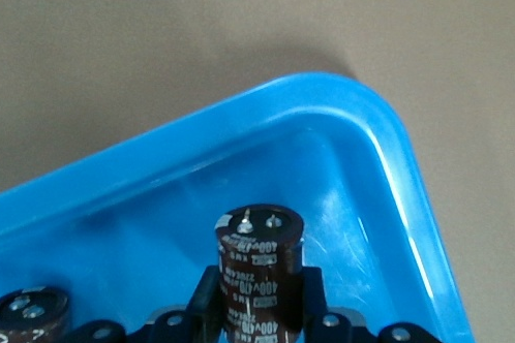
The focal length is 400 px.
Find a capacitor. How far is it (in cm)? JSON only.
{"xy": [260, 236], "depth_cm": 12.6}
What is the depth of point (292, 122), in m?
0.137
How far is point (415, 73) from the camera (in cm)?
16.4
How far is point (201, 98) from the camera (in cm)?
16.0
